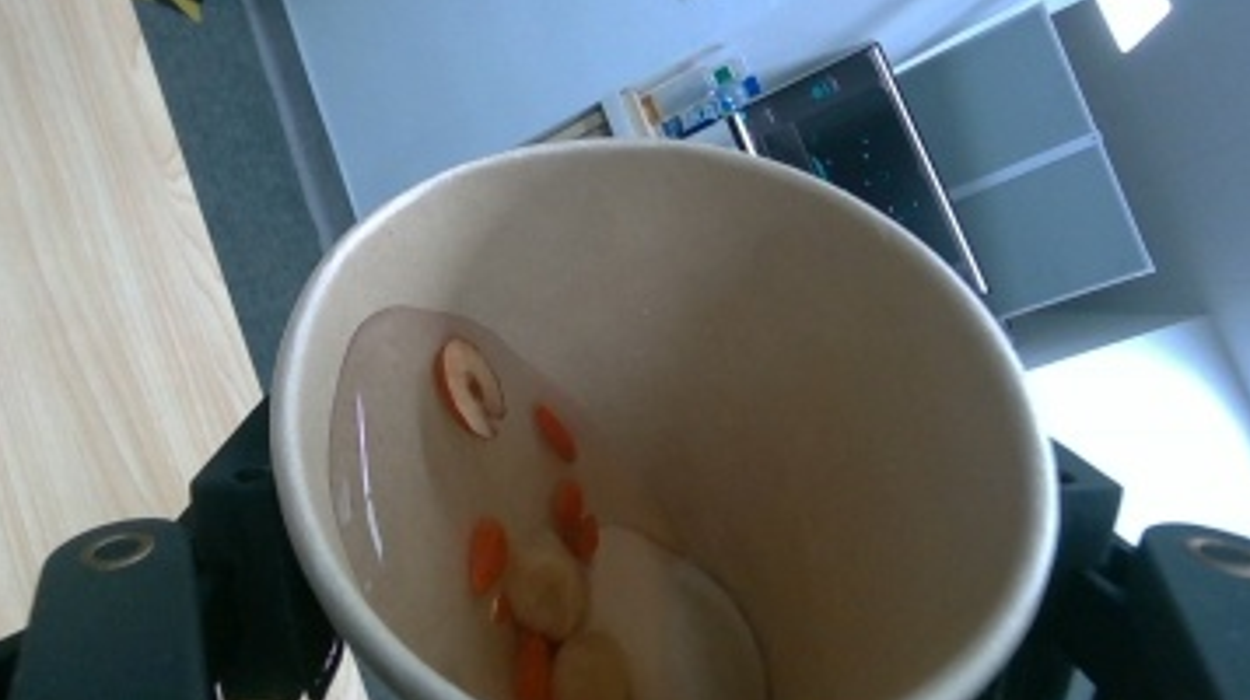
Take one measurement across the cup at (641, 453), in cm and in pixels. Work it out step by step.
Actual size ≈ 7.0 cm
Opposite edges: (274, 453), (1048, 453)
Apparent size = 1048 - 274 = 774 px
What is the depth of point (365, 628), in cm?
5.8
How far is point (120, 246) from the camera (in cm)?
44.7
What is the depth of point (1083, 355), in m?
2.509
